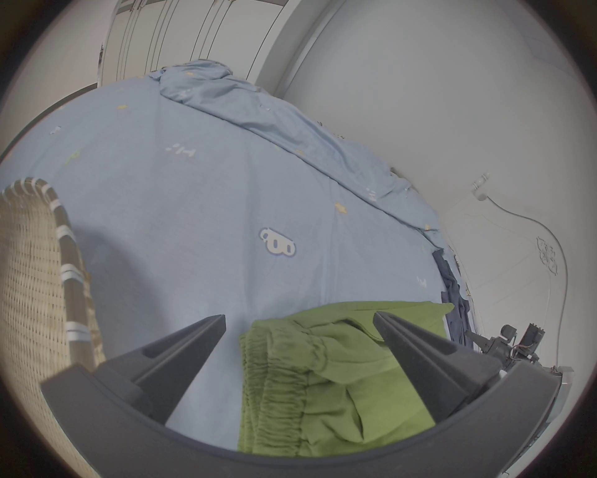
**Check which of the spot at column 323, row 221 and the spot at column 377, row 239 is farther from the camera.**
The spot at column 377, row 239.

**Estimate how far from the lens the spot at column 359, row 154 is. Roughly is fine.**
~0.53 metres.

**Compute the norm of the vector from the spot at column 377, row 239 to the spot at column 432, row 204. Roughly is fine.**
~1.29 metres.

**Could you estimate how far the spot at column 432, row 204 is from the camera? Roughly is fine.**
~1.14 metres.

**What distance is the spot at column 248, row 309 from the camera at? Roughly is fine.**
~0.14 metres.

